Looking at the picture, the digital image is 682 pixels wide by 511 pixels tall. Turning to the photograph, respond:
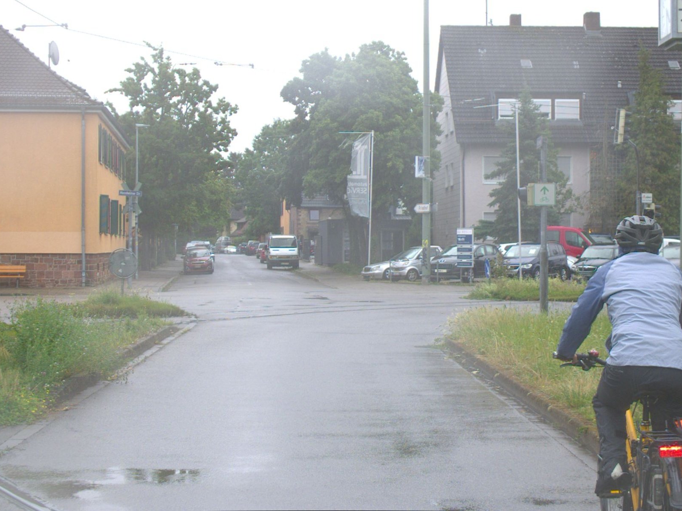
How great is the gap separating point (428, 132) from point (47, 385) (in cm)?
5848

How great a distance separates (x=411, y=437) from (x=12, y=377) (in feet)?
13.4

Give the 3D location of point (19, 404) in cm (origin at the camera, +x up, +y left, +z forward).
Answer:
(-127, 274, 1244)

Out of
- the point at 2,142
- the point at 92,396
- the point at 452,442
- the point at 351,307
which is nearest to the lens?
the point at 452,442

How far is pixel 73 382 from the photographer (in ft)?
47.5

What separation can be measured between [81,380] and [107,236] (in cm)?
4040

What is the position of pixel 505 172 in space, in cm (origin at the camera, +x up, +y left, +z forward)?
(402, -803, 7148)

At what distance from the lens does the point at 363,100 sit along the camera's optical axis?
240 ft

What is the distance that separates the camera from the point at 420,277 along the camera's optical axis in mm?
62637

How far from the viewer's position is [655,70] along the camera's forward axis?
2910 inches

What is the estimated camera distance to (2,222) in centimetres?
5429

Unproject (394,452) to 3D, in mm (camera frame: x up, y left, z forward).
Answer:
(-1463, -405, 10949)

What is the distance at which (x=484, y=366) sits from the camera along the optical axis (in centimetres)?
1938

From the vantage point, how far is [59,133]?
54464 mm

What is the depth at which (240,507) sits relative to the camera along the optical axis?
863 centimetres

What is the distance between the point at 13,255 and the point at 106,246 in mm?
3495

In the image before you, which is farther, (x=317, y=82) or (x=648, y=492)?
(x=317, y=82)

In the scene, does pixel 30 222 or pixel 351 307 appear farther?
pixel 30 222

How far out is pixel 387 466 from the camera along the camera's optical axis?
10.2 meters

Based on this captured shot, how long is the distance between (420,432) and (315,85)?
6800cm

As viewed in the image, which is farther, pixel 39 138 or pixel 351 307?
pixel 39 138

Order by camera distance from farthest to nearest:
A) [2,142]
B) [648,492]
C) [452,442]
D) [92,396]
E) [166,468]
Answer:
[2,142] → [92,396] → [452,442] → [166,468] → [648,492]

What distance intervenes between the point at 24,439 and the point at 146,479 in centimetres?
241
